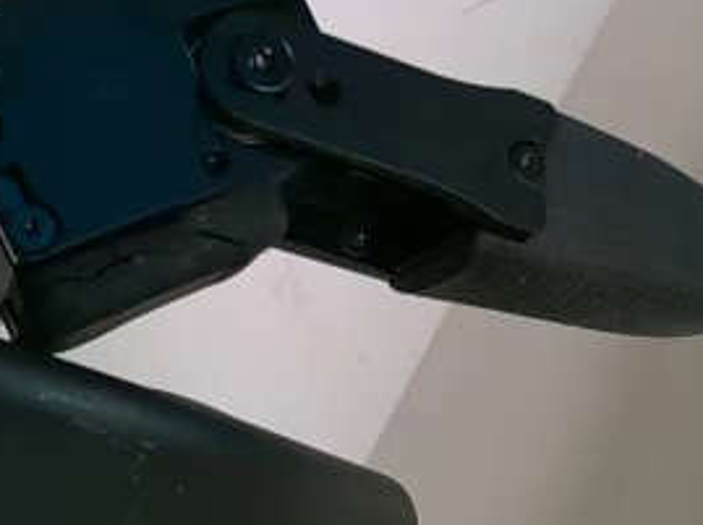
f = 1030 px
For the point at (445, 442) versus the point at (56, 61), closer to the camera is the point at (56, 61).
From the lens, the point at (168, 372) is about 44 centimetres away.
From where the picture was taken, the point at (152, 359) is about 43 centimetres away.
